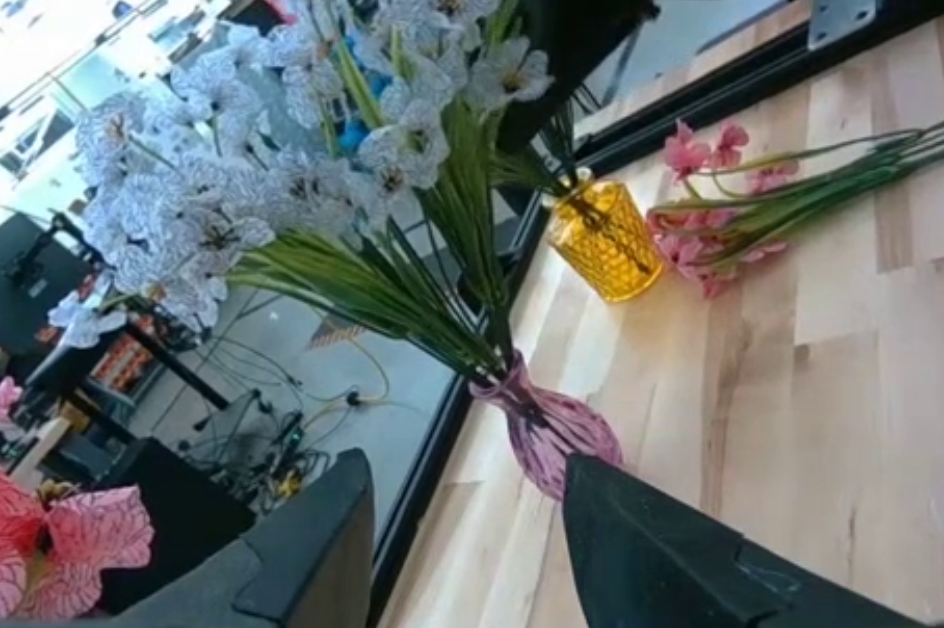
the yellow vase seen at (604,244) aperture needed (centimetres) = 6.4
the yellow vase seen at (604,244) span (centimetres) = 9.5
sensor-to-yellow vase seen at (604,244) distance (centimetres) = 52.4
